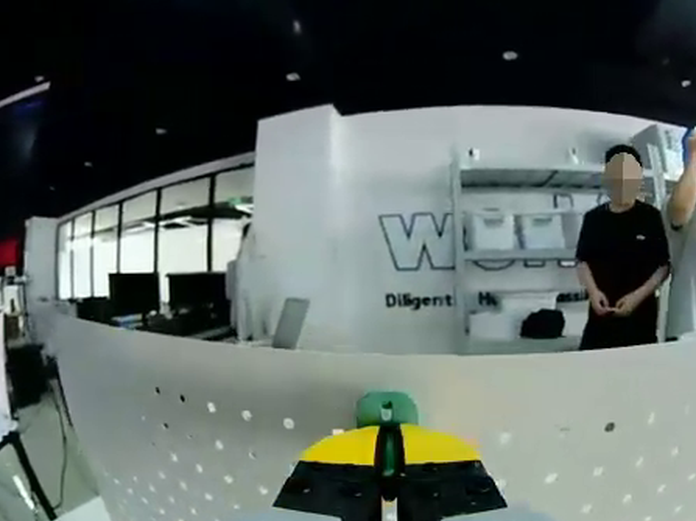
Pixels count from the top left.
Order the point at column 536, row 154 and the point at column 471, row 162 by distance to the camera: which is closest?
point at column 471, row 162

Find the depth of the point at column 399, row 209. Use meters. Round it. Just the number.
2.6

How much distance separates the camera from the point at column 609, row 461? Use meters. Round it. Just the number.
0.1

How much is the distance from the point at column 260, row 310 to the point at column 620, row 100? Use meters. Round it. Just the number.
3.6

